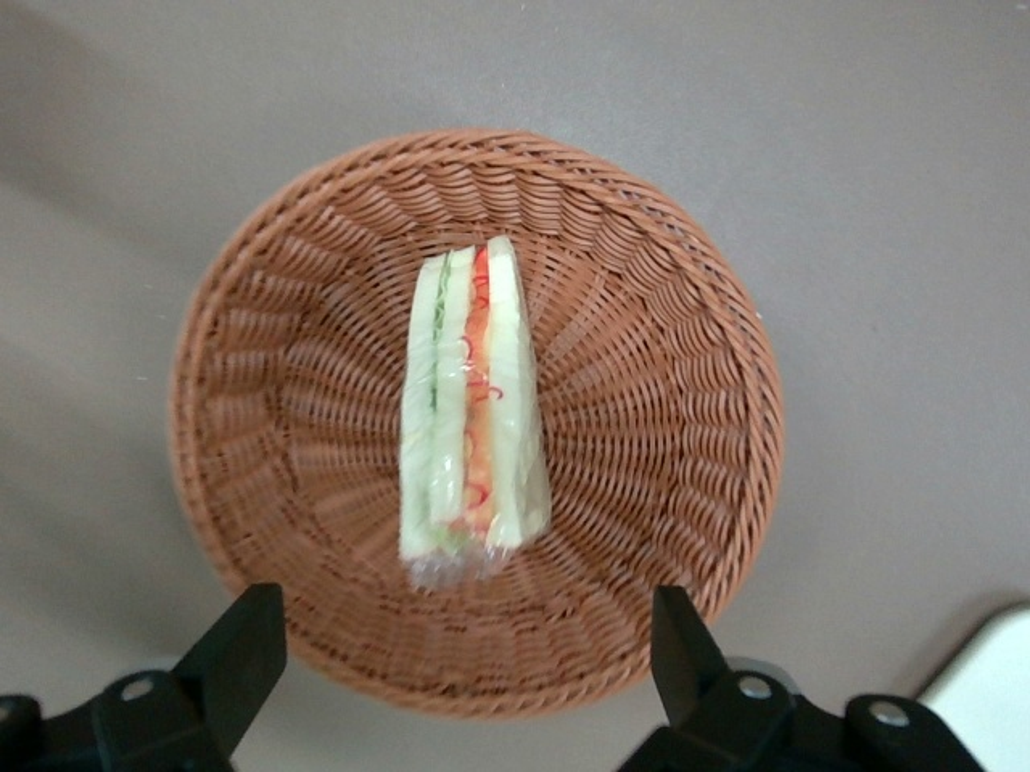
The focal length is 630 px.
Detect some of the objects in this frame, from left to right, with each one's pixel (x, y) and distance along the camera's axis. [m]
- wrapped sandwich: [475, 489], 0.235 m
- brown wicker basket: [660, 393], 0.326 m
- white plastic object: [982, 693], 0.369 m

